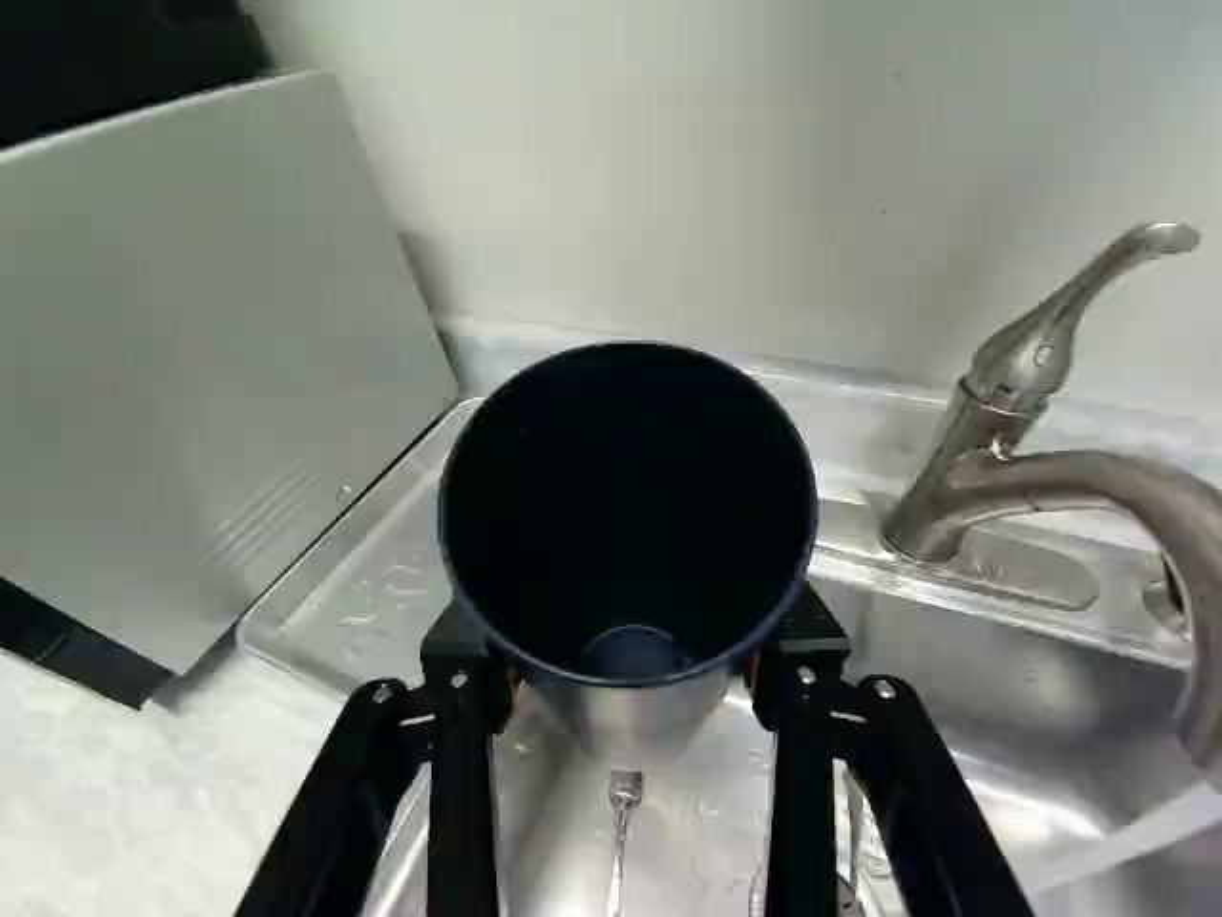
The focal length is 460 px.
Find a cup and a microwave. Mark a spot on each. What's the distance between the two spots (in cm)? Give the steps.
Cup: pixel (627, 507), depth ≈ 16.2 cm
Microwave: pixel (210, 344), depth ≈ 29.2 cm
Offset in the image plane ≈ 28.7 cm
Depth offset = 29.2 − 16.2 = 13.0 cm
Distance = √(offset in the image plane² + depth offset²) = √(28.7² + 13.0²) = 31.5 cm
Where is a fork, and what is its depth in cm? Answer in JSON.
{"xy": [623, 833], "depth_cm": 43.2}
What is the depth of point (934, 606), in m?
0.358
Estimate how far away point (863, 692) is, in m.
0.120
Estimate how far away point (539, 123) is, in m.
0.363
